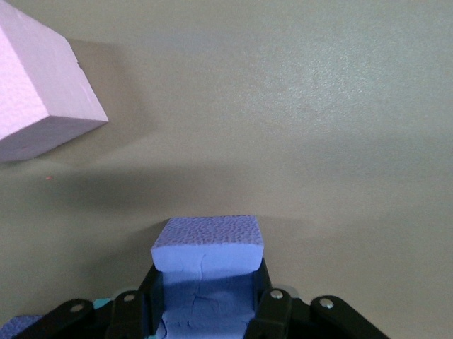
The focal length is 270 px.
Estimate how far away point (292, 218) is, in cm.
19.6
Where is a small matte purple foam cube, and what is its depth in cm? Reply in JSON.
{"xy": [208, 245], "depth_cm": 13.6}
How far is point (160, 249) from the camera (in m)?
0.136
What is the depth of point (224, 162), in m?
0.188
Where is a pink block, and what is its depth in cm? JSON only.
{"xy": [49, 102], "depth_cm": 12.7}
